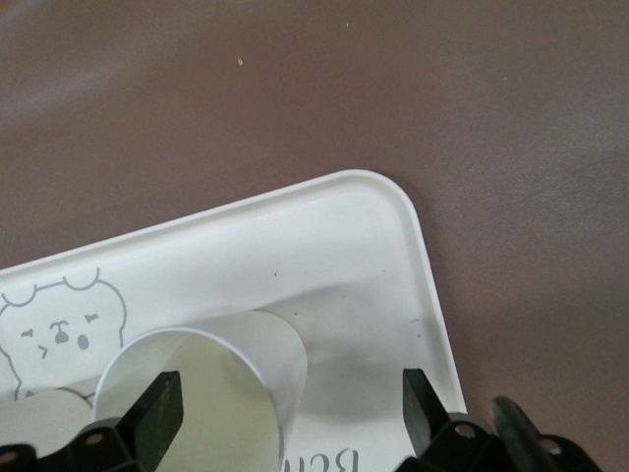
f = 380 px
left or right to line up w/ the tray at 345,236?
right
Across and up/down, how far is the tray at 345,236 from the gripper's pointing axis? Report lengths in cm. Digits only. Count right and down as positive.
[2.7, -5.5]
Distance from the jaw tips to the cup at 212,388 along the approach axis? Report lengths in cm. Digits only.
3.8
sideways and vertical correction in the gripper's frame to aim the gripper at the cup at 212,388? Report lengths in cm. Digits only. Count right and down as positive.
[-4.5, 2.6]
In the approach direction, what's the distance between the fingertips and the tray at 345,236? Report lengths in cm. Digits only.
5.1
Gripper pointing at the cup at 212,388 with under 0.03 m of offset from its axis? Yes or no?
No.
